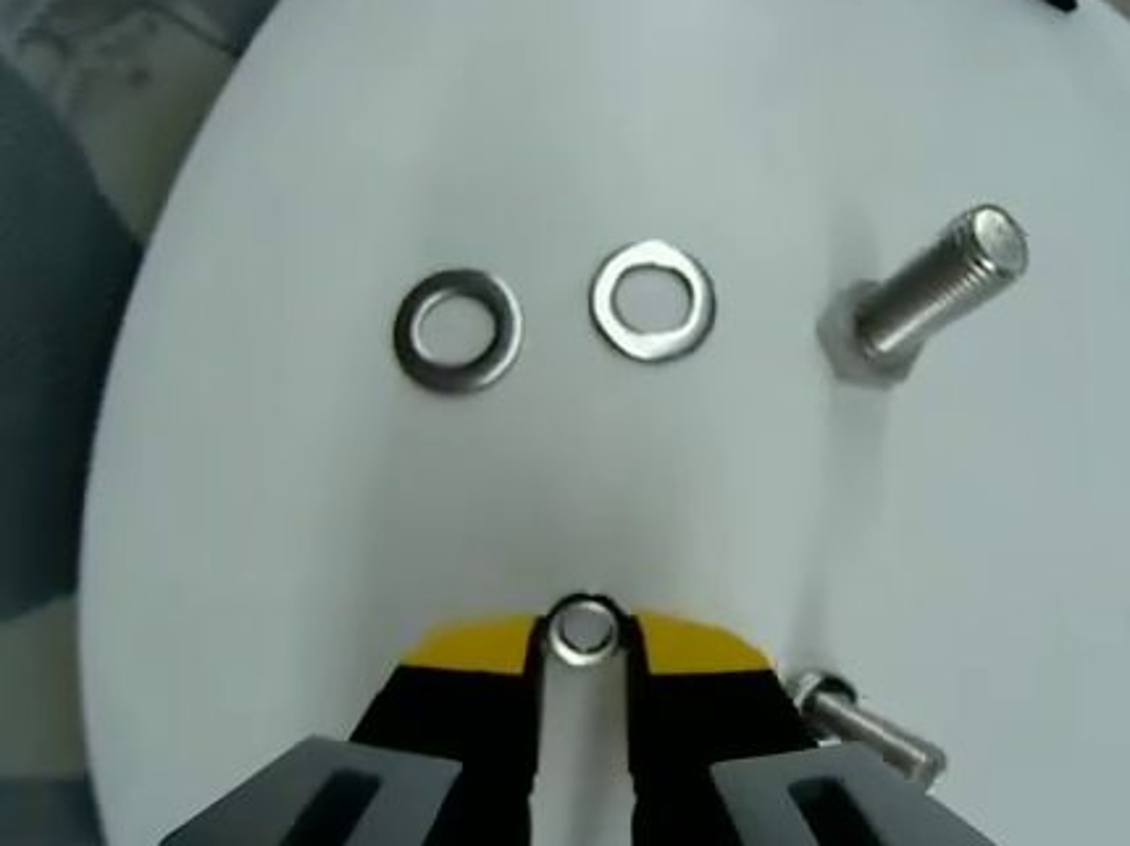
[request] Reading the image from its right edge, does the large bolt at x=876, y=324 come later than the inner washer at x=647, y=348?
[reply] no
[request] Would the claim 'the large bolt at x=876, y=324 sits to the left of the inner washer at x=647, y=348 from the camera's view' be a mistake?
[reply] yes
